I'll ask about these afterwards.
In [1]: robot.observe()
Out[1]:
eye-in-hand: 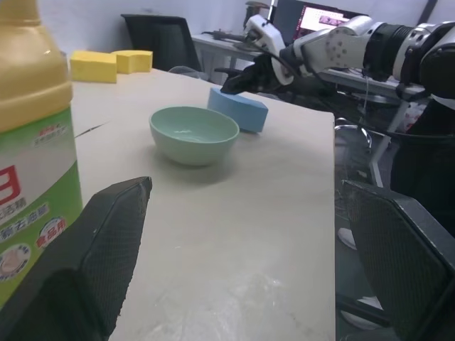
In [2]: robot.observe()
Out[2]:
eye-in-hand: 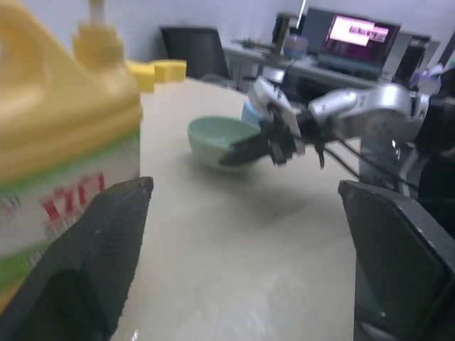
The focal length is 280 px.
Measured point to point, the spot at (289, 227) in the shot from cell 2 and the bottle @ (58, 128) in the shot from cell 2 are twenty-nine centimetres apart.
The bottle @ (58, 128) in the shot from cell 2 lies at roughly fourteen centimetres from the camera.
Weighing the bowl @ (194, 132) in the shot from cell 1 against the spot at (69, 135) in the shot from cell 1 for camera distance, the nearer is the spot at (69, 135) in the shot from cell 1.
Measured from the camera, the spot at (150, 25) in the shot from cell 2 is eighty-nine centimetres away.
